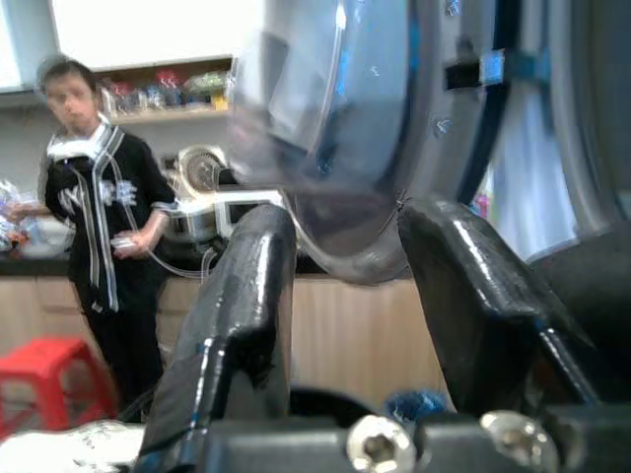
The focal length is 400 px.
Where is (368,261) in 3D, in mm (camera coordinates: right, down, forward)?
(47, 27, 361)

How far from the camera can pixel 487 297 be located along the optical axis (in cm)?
6.1

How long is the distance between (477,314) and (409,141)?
0.259 metres

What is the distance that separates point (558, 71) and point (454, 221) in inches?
8.08

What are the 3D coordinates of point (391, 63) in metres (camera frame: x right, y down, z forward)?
(0.057, -0.126, 0.295)

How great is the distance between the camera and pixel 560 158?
222 millimetres

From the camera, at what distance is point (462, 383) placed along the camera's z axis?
0.225ft

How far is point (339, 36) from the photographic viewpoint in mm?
294

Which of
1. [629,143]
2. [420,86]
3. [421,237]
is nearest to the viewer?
[421,237]

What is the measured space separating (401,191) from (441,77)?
0.290 feet

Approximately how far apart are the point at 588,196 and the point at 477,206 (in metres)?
0.076

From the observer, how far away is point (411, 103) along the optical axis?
0.298 meters

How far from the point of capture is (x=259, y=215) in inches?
3.28

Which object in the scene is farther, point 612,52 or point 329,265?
point 329,265

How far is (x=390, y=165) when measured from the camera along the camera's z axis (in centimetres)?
31.7

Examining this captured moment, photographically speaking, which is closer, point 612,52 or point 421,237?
point 421,237

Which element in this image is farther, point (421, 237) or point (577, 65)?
point (577, 65)

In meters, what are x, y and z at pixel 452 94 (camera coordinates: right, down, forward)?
(0.091, -0.092, 0.266)

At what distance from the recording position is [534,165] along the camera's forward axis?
0.821 feet

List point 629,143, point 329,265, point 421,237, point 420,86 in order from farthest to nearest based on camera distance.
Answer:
point 329,265, point 420,86, point 629,143, point 421,237

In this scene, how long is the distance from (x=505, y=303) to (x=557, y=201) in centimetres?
21.1

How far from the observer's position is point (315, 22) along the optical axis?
302mm
